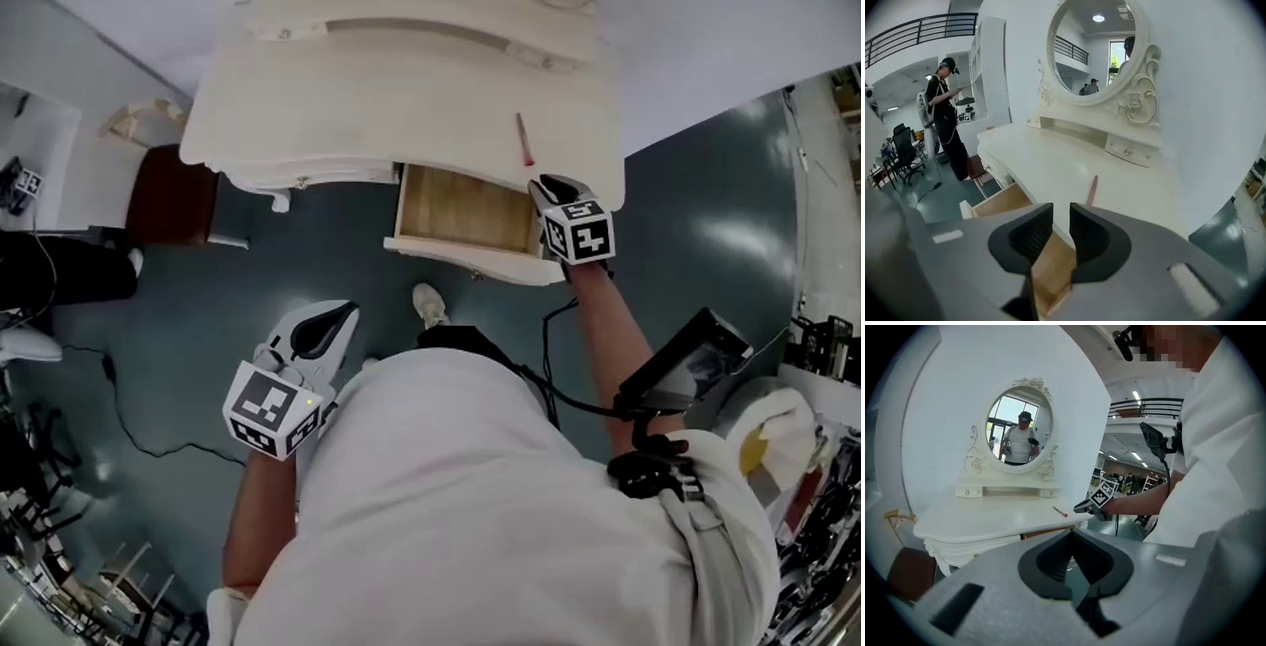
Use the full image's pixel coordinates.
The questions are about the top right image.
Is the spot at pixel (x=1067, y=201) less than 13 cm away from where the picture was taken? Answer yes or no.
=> no
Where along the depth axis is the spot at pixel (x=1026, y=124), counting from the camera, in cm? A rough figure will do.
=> around 66 cm
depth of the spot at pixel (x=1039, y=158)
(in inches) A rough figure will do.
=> around 15 in
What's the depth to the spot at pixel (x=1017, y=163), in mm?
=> around 345 mm
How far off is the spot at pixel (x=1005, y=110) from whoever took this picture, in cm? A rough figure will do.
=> around 112 cm
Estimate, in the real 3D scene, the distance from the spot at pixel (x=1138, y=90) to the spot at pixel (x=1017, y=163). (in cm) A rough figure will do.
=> around 52 cm
